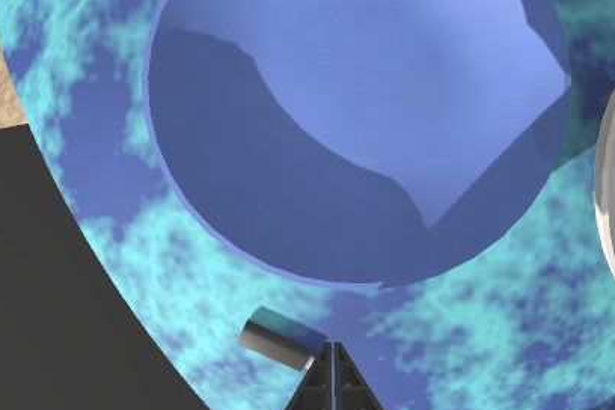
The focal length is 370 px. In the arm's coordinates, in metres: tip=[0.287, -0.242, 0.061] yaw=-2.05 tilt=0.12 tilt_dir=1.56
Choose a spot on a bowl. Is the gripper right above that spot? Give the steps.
Bowl: pixel (356, 85)
Where the gripper would land: (339, 309)
Error right in the image ≈ 0.007 m
Error up in the image ≈ 0.101 m
Image right, in the arm's axes = (cos(yaw), sin(yaw)) = (cos(-2.05), sin(-2.05)) = (-0.461, -0.887)
Image up, in the arm's axes = (-sin(yaw), cos(yaw)) = (0.887, -0.461)
Move = error right × image right + error up × image up = 0.007 × (-0.461, -0.887) + 0.101 × (0.887, -0.461) = (0.086, -0.053) m
Goal = tip + move = (0.287, -0.242) + (0.086, -0.053) = (0.373, -0.295) m
Length of the move = √(0.086² + (-0.053)²) = 0.101 m
Lined up (within 0.02 m)? 0.101 ≥ 0.02, so no
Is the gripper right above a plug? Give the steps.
Plug: pixel (275, 347)
Where the gripper would land: (339, 309)
Error right in the image ≈ -0.032 m
Error up in the image ≈ -0.019 m
Image right, in the arm's axes = (cos(yaw), sin(yaw)) = (cos(-2.05), sin(-2.05)) = (-0.461, -0.887)
Image up, in the arm's axes = (-sin(yaw), cos(yaw)) = (0.887, -0.461)
Move = error right × image right + error up × image up = -0.032 × (-0.461, -0.887) + (-0.019) × (0.887, -0.461) = (-0.002, 0.037) m
Goal = tip + move = (0.287, -0.242) + (-0.002, 0.037) = (0.285, -0.205) m
Length of the move = √((-0.002)² + 0.037²) = 0.037 m
Lined up (within 0.02 m)? 0.037 ≥ 0.02, so no
